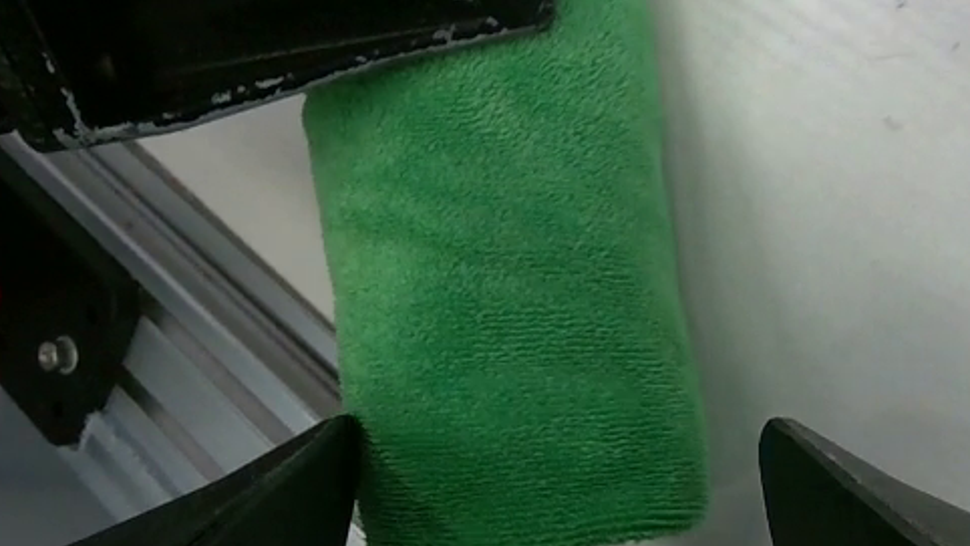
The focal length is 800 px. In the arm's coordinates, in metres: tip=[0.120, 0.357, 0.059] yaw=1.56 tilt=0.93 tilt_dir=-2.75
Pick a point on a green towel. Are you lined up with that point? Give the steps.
Green towel: at (516, 359)
Where the gripper would land if lowered straight down: (558, 438)
Gap right in the picture ≈ -0.001 m
Gap up in the picture ≈ 0.015 m
Picture right, in the arm's axes = (cos(yaw), sin(yaw)) = (cos(1.56), sin(1.56)) = (0.011, 1.000)
Picture up, in the arm's axes = (-sin(yaw), cos(yaw)) = (-1.000, 0.011)
Move = gap right · picture right + gap up · picture up = -0.001 · (0.011, 1.000) + 0.015 · (-1.000, 0.011) = (-0.015, -0.001) m
Target = tip + move = (0.120, 0.357) + (-0.015, -0.001) = (0.105, 0.356) m
Distance to move = √((-0.015)² + (-0.001)²) = 0.015 m
Lined up (within 0.02 m)? 0.015 < 0.02, so yes
